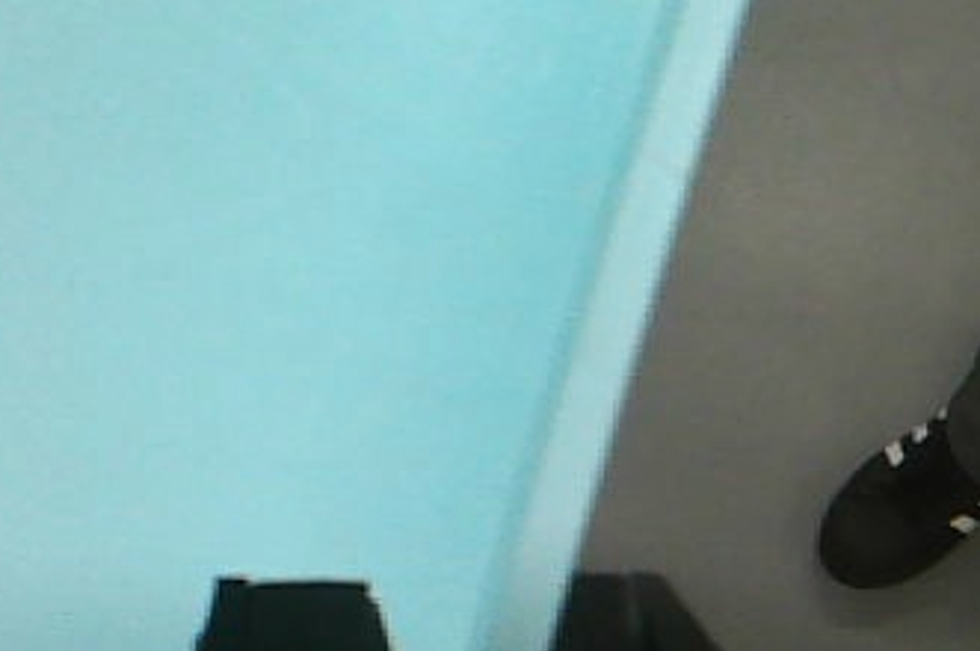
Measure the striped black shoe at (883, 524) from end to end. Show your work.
Real size ~ 13.9 cm
Edge pixels: (828, 565), (962, 467)
Size in pixels = sqrt((962 - 828)**2 + (565 - 467)**2) = 166 px
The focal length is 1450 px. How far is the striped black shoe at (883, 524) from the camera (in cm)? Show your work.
Depth = focal length * real size / size in pixels = 1450 * 13.9 / 166 = 121.4 cm
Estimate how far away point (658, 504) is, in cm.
129.8
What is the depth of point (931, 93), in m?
1.424
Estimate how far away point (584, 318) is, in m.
0.121
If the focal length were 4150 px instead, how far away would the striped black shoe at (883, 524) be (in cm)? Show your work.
Depth = focal length * real size / size in pixels = 4150 * 13.9 / 166 = 347.5 cm
